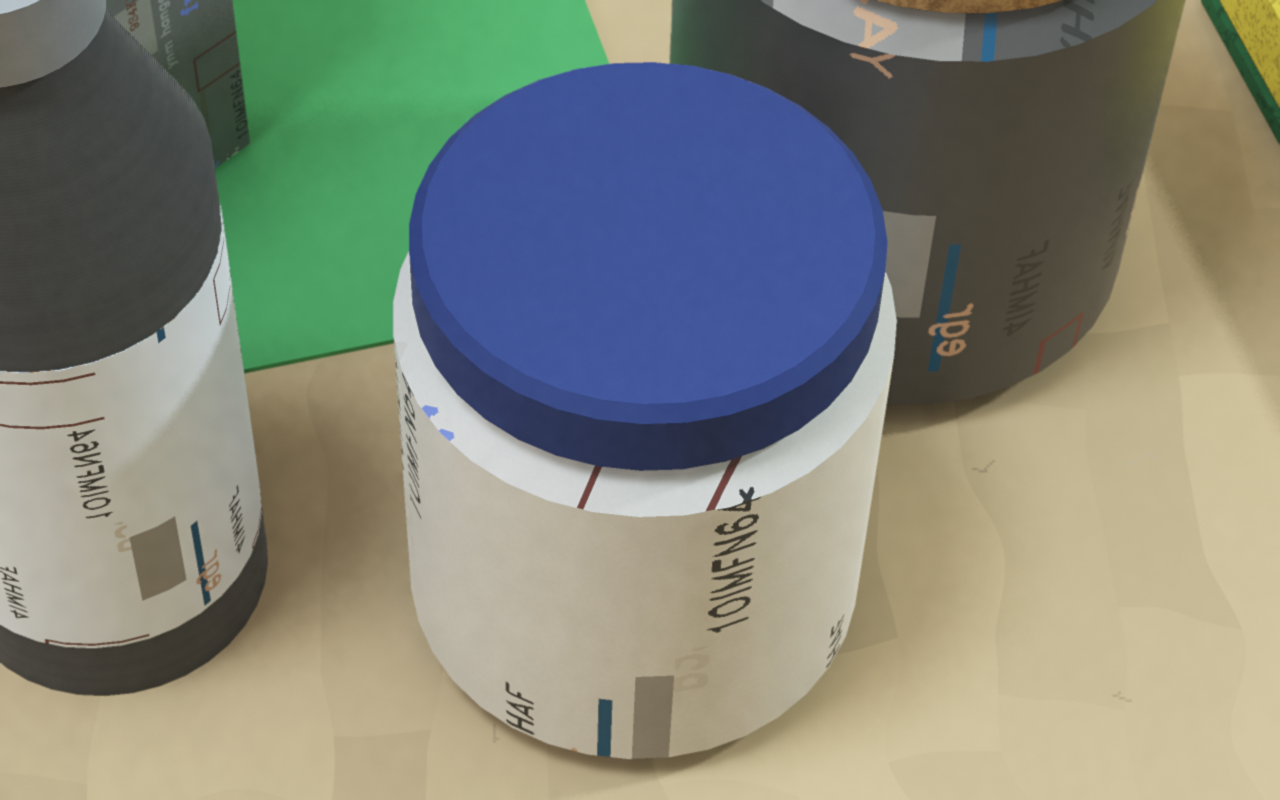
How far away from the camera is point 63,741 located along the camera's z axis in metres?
0.462

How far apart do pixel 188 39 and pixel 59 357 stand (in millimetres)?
126

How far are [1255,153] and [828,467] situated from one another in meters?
0.177

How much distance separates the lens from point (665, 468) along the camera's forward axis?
399mm

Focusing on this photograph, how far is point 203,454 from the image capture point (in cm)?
43.4

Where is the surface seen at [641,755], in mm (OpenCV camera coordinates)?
(0, 58, 456)

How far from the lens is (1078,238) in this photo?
48.0 cm

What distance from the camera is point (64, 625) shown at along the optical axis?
45.1 centimetres

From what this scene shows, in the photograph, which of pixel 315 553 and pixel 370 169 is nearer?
pixel 315 553

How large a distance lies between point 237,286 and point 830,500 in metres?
0.149

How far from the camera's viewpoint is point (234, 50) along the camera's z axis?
521 millimetres

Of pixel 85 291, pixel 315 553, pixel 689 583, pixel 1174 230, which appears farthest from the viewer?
pixel 1174 230

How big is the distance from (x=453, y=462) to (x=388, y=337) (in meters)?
0.106

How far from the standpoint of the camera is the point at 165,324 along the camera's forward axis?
40.5 centimetres

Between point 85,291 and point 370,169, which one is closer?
point 85,291

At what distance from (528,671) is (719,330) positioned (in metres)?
0.075

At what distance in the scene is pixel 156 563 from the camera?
1.454ft

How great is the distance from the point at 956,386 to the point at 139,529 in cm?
15.0

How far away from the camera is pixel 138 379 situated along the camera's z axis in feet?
1.340

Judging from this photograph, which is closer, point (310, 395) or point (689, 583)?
point (689, 583)

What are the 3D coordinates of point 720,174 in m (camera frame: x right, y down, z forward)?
(0.012, -0.034, 0.416)

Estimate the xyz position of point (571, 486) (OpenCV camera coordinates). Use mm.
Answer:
(-10, 12, 403)

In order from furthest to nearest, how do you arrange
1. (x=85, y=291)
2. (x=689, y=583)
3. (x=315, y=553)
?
(x=315, y=553) > (x=689, y=583) > (x=85, y=291)
